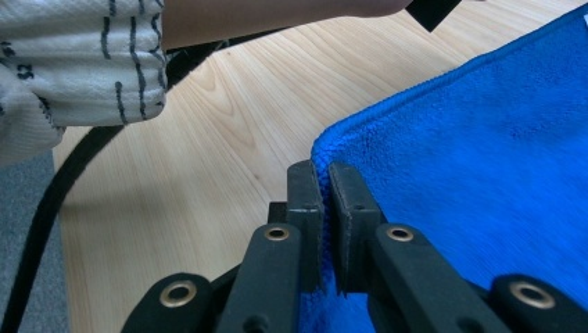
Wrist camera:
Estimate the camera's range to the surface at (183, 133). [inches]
Approximately 9.0 inches
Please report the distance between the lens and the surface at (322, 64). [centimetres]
Approximately 28.1 centimetres
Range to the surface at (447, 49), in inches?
Approximately 11.4 inches
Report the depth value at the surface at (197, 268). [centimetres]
Approximately 16.1 centimetres
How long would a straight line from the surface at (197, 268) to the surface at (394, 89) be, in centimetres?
Approximately 20.3 centimetres
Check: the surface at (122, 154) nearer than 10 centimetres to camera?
No
